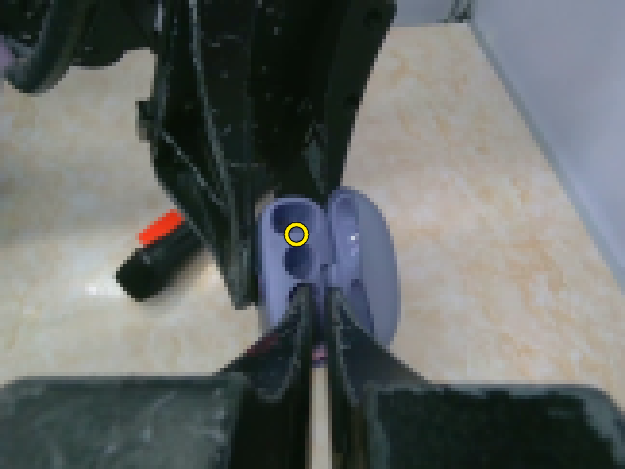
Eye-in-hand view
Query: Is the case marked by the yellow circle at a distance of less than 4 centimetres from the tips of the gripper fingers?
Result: yep
